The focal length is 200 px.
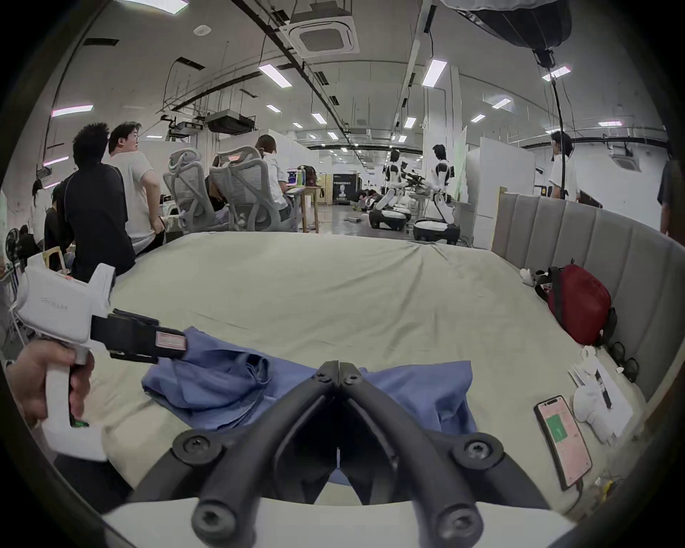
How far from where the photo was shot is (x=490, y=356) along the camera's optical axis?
289mm

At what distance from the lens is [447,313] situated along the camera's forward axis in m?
0.417

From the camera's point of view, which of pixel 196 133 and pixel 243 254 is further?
pixel 196 133

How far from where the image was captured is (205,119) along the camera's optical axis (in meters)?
4.184

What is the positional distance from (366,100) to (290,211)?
627.3 centimetres

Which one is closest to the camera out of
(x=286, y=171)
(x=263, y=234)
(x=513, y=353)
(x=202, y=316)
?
(x=513, y=353)

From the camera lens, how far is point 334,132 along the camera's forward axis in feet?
19.827

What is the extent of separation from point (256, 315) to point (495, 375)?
46.3cm

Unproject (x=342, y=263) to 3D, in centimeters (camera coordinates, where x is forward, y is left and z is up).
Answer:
(68.0, 0.0, 3.7)

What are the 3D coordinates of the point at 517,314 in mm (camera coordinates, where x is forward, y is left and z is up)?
(400, -463, -105)

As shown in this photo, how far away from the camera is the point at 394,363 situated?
0.967 ft

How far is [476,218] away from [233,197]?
10.095 ft

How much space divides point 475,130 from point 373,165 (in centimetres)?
361.1

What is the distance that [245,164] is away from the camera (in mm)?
1062

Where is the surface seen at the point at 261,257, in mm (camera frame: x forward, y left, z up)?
(724, 306, 66)

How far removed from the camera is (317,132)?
600.0cm

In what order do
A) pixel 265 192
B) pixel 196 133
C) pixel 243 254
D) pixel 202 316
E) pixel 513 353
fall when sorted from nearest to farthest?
pixel 513 353 → pixel 202 316 → pixel 243 254 → pixel 265 192 → pixel 196 133

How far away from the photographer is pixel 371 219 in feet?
12.276

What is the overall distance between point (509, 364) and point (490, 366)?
0.048 meters

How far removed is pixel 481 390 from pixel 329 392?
0.950 ft

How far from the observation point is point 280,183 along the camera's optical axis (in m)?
1.540

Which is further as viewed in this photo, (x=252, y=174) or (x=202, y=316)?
(x=252, y=174)

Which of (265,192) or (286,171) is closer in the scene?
(265,192)
